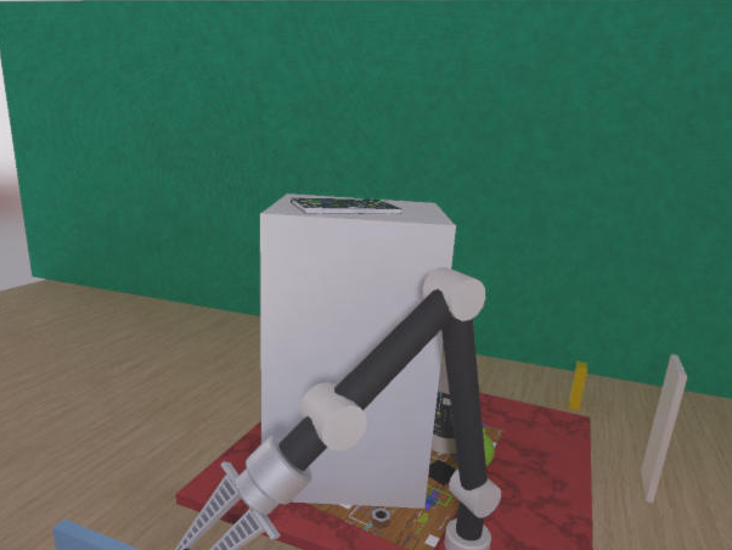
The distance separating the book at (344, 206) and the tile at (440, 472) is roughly 23.6 inches.
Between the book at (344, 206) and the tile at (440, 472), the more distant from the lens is the tile.
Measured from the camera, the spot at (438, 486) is 41.1 inches away.
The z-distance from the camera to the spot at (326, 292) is 34.1 inches.
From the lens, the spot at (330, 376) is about 35.7 inches away.
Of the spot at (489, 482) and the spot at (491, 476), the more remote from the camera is the spot at (491, 476).
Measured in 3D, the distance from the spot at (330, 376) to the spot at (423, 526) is 13.0 inches.
